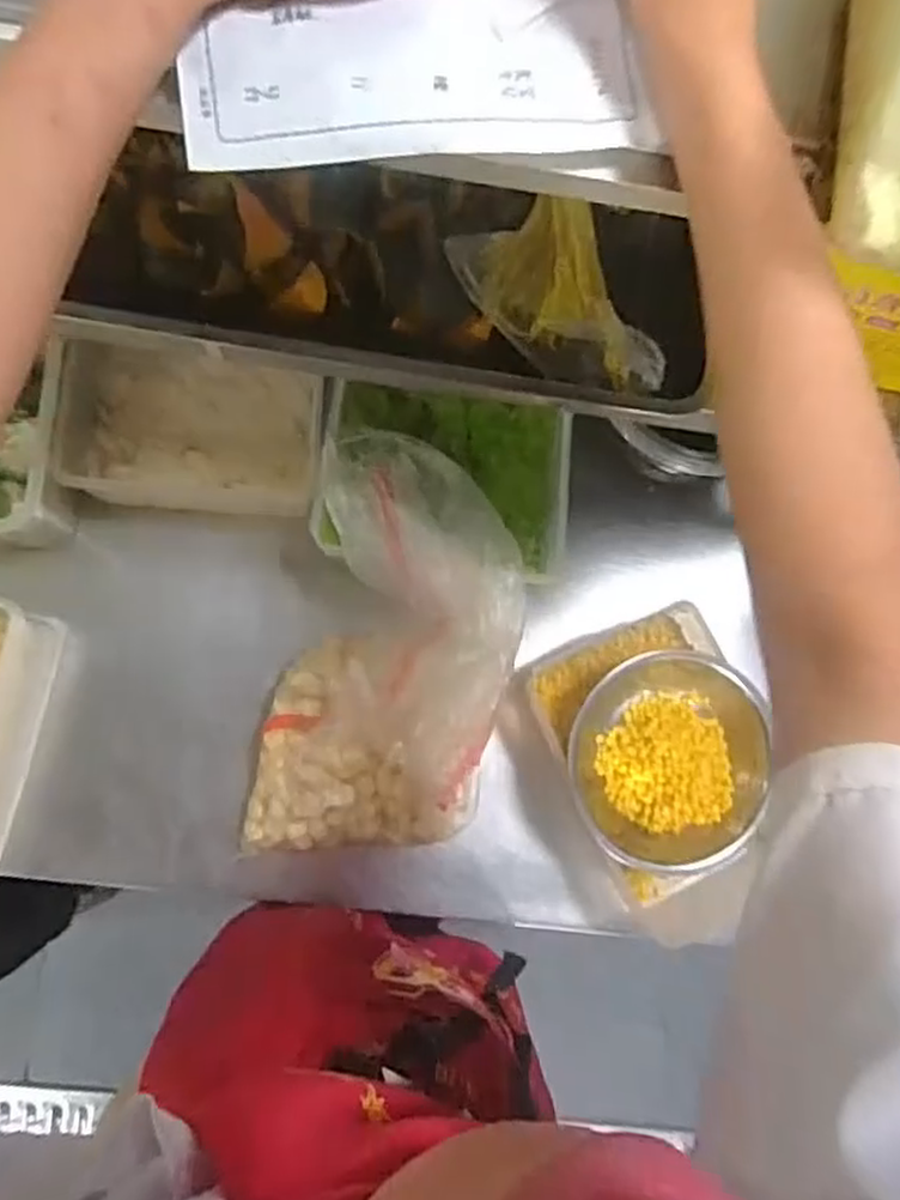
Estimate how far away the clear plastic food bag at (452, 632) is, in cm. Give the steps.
Edge pixels: (402, 434), (305, 850)
Physical size: about 42.0 cm
Size in pixels = sqrt((402 - 305)^2 + (850 - 434)^2) = 427 px
Focal length: about 850 px
Depth = focal length * physical size / size in pixels = 850 * 42.0 / 427 = 83.6 cm
